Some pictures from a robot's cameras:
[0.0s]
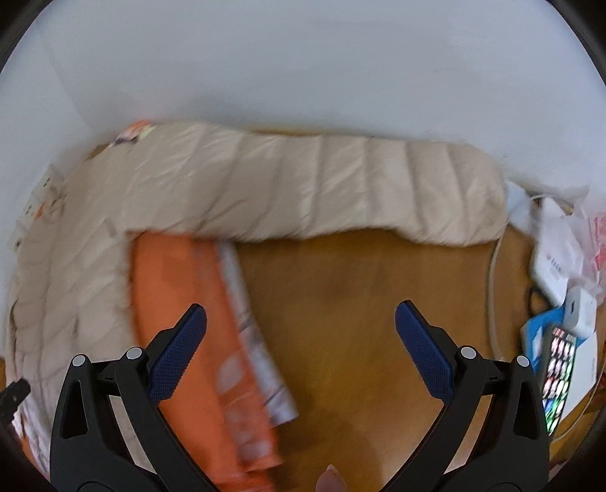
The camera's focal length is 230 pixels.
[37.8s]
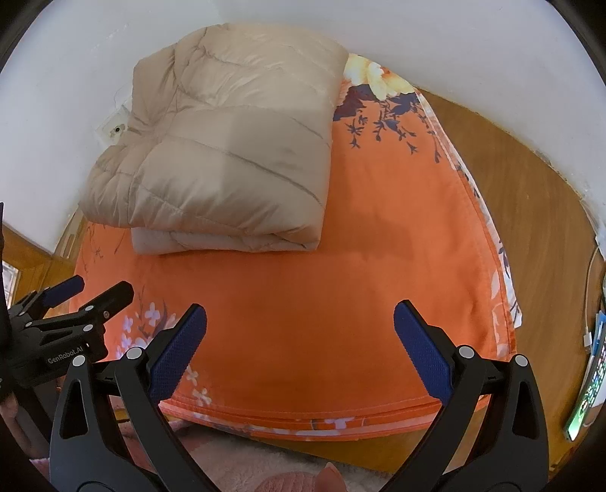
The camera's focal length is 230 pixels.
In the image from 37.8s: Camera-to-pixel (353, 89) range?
roughly 27.4 cm
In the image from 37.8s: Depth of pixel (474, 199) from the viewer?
roughly 18.5 cm
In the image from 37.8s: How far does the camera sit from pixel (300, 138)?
roughly 16.8 cm
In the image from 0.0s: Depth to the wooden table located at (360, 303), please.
roughly 17.6 cm
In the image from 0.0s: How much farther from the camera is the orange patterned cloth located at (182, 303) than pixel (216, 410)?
roughly 4.9 cm
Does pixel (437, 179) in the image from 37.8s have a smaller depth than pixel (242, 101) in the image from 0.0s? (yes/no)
yes
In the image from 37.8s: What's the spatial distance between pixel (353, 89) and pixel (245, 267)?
roughly 29.1 cm
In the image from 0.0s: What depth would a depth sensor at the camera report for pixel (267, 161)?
roughly 24.0 cm
